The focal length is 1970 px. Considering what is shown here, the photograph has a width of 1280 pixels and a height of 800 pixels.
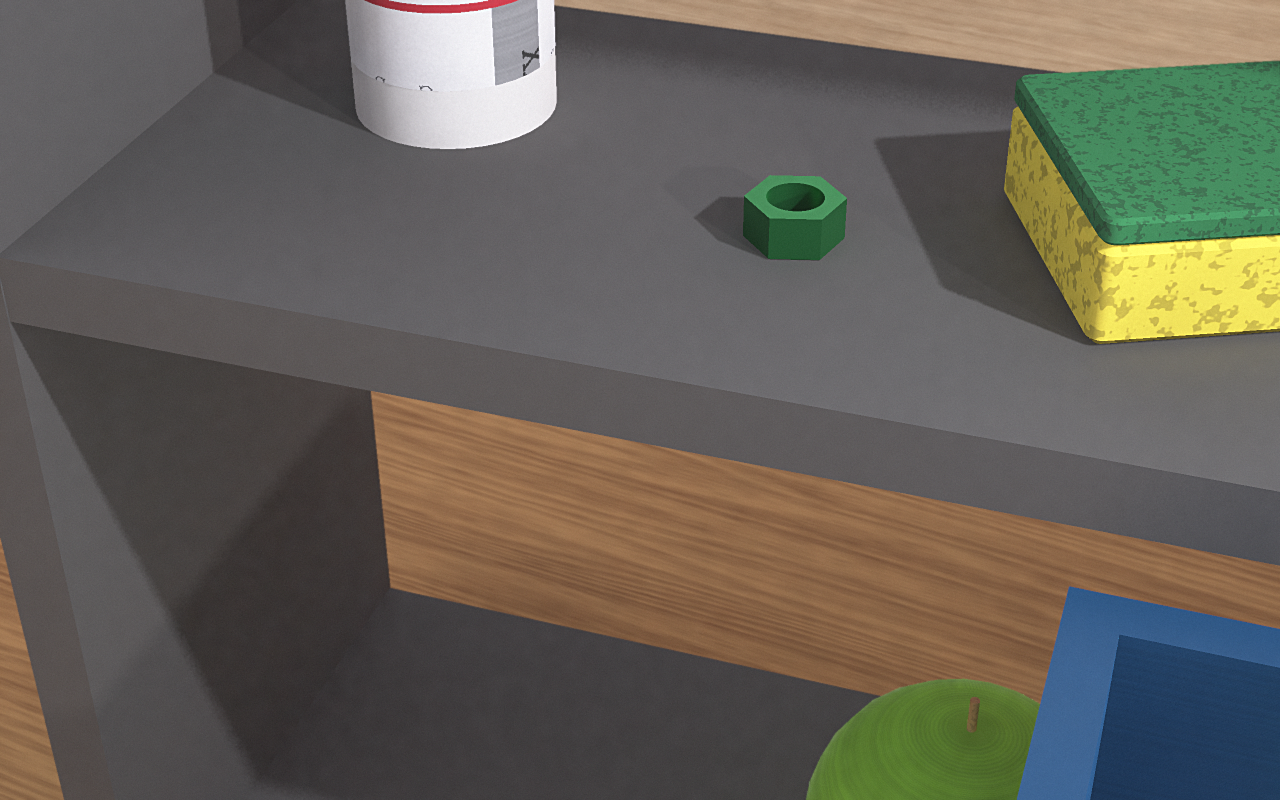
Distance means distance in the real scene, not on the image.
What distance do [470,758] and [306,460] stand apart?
0.348 feet

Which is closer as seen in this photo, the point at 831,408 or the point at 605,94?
the point at 831,408

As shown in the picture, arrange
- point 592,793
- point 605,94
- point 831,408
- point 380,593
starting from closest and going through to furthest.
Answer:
point 831,408 → point 605,94 → point 592,793 → point 380,593

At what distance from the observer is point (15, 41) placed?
41.9 centimetres

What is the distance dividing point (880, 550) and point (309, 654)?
8.56 inches

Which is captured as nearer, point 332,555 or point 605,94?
point 605,94

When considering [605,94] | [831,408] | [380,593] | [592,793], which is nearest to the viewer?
[831,408]

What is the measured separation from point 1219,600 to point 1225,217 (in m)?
0.348

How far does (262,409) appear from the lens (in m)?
0.562

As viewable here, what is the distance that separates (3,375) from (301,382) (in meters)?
0.145

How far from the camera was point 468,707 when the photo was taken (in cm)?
63.1

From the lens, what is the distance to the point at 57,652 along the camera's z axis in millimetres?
493

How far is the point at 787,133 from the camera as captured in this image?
1.547ft

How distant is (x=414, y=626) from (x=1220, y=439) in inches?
13.97

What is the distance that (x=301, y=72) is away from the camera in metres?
0.501

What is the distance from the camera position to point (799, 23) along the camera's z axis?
3016mm

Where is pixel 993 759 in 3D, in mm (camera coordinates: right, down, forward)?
(91, 92, 505)

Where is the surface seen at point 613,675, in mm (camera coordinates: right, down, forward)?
(-9, 90, 643)

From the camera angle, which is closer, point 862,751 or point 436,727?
point 862,751

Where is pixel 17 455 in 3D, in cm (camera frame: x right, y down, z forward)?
(-14.5, 1.3, 45.8)

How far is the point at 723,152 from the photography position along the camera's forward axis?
464 millimetres

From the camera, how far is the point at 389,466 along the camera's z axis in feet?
2.511
